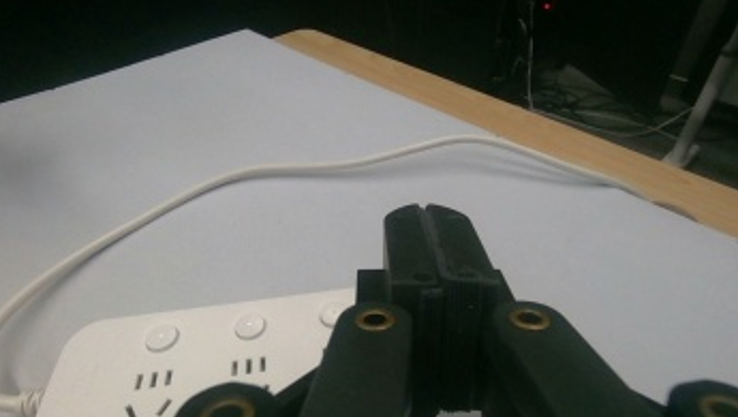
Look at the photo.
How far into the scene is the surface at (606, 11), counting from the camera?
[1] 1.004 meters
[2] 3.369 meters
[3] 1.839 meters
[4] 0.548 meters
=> [3]
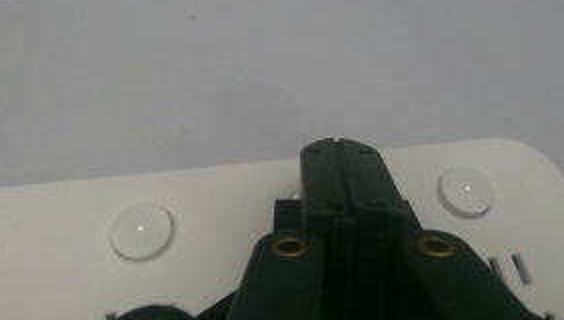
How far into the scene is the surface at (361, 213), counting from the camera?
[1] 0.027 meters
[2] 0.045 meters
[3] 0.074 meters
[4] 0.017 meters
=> [3]
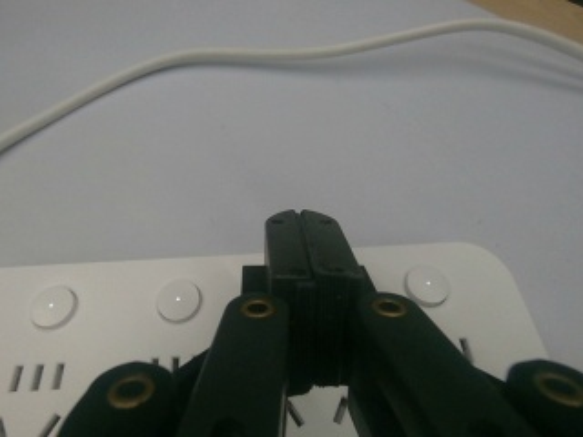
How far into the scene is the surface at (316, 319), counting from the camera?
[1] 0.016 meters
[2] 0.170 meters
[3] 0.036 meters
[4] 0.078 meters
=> [4]
